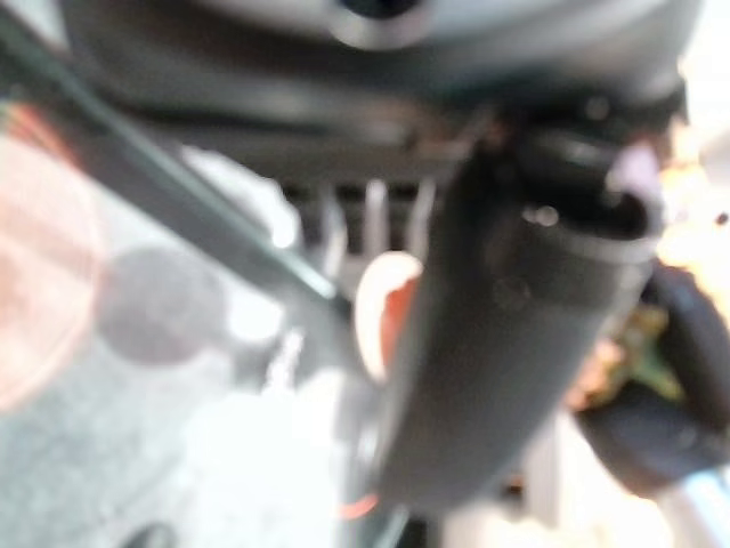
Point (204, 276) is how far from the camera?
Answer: ~304 millimetres.
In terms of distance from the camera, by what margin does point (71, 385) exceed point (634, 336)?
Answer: ~40 millimetres.
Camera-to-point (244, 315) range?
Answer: ~324 millimetres.
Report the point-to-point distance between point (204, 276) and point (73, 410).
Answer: ~128 millimetres.
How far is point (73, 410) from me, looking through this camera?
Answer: ~222 millimetres.
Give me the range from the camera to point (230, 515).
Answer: ~281 millimetres.
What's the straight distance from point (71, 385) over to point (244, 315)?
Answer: ~130 millimetres.
